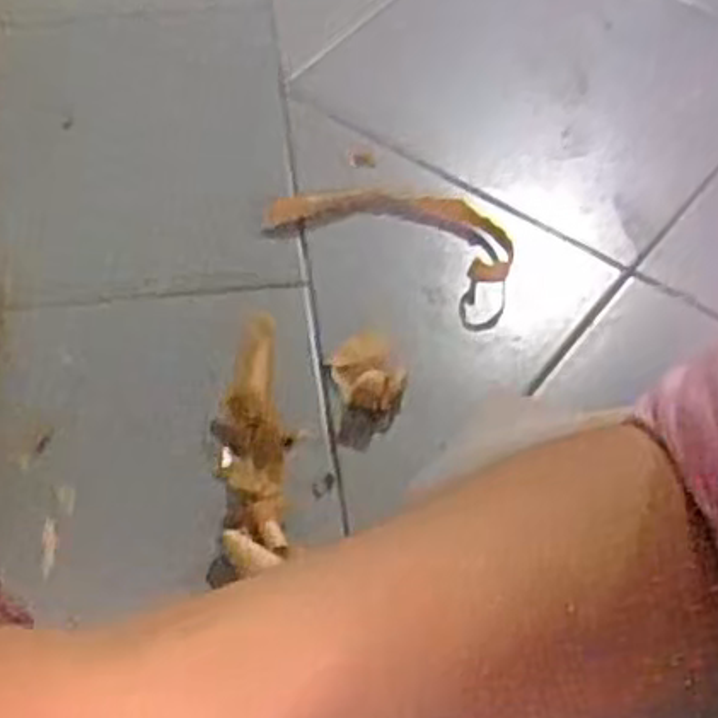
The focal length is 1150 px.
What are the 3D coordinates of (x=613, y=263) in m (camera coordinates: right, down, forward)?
(0.224, -0.084, 1.018)

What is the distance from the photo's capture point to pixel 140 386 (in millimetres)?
972

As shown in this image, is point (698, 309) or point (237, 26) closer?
point (698, 309)

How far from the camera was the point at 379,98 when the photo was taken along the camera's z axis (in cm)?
121.0

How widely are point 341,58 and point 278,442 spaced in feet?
1.610

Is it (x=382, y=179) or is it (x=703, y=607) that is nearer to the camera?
(x=703, y=607)

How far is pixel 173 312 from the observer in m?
0.983

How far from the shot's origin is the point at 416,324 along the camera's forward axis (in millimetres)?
963

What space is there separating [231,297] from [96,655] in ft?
2.578

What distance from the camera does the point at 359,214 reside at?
1037 mm

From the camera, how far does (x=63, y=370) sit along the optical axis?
38.07 inches

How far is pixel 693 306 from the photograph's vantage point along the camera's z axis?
3.346 feet

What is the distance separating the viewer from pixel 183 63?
3.977 ft

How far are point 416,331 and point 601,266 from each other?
7.18 inches

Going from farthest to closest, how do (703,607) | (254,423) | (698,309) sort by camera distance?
(698,309)
(254,423)
(703,607)

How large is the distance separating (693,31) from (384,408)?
2.126 feet

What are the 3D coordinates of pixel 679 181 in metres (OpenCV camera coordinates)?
(0.340, -0.188, 1.226)

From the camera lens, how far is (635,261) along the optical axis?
1026mm

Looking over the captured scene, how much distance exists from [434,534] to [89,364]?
717 millimetres

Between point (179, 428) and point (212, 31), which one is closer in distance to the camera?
point (179, 428)

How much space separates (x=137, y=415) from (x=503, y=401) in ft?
1.005

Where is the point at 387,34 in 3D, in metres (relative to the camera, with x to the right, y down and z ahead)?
(0.030, -0.337, 1.198)

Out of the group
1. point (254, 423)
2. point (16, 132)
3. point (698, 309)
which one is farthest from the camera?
point (16, 132)
